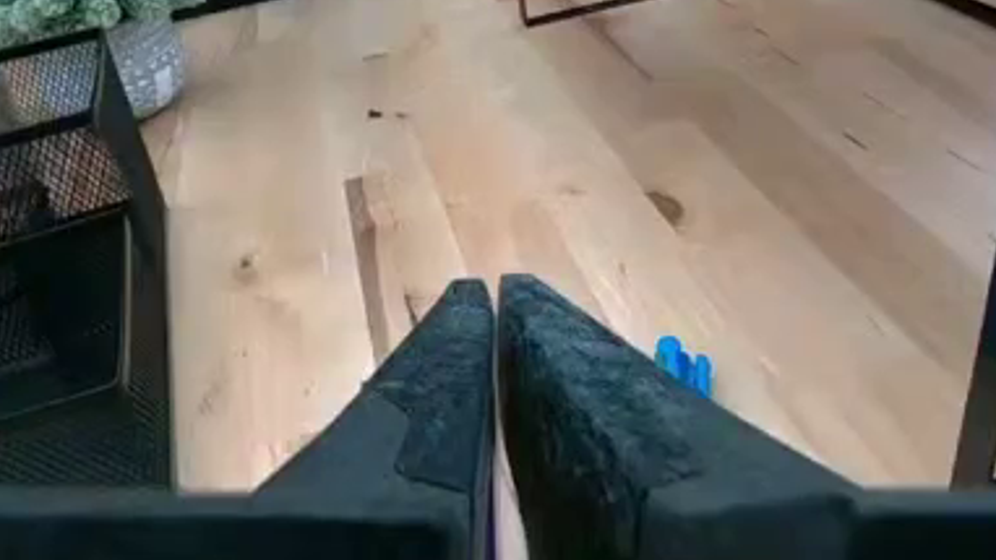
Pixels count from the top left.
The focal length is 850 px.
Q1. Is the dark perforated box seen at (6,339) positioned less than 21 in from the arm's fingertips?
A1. yes

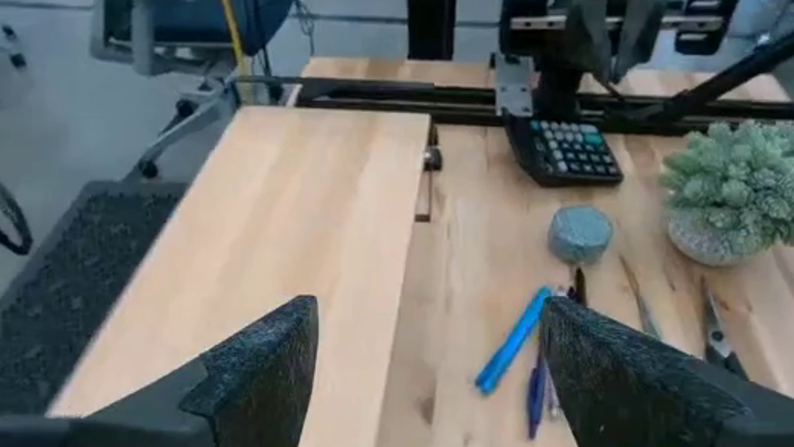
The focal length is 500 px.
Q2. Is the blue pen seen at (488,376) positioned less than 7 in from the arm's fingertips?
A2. no

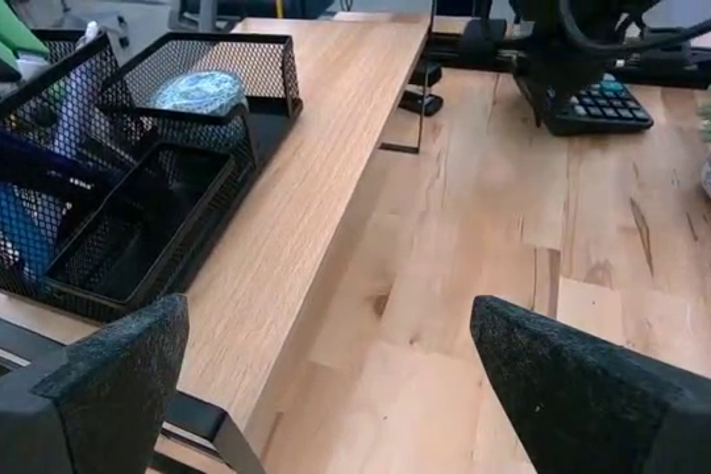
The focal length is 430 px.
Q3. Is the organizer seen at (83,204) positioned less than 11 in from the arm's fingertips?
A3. yes

